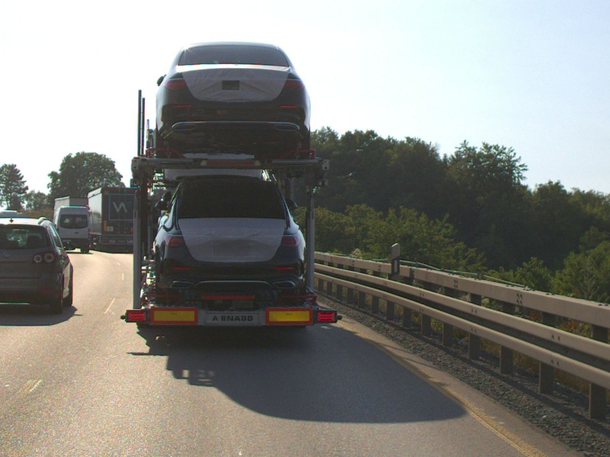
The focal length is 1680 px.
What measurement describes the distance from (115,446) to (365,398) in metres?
3.60

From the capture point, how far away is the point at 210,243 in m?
19.5

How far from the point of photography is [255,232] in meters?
19.5

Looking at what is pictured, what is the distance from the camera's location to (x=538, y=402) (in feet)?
47.4

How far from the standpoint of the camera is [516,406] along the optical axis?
549 inches

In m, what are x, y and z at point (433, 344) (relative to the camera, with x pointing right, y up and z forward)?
(1.62, -1.44, 21.16)

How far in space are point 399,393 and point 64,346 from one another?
6.26 metres

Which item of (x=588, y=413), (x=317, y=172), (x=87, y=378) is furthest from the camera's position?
(x=317, y=172)

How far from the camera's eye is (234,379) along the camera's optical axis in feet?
53.1

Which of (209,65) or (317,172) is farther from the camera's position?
(317,172)

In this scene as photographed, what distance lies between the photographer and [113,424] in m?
12.3

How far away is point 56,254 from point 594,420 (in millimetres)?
14968

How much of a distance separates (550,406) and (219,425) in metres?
3.01

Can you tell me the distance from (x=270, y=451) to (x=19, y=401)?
3640 mm

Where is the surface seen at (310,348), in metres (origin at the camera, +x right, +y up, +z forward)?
(0.06, -1.44, 20.32)

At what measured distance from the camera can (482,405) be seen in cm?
1388

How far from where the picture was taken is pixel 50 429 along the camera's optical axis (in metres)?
12.1

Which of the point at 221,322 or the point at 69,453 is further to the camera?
the point at 221,322

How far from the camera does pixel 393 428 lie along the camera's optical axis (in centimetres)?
1251

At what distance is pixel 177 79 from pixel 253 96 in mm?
955

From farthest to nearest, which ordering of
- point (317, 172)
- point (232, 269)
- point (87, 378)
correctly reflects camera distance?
point (317, 172) > point (232, 269) > point (87, 378)

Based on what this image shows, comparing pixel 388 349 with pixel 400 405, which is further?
pixel 388 349

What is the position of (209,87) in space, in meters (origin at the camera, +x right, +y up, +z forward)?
(-1.11, 1.63, 19.47)
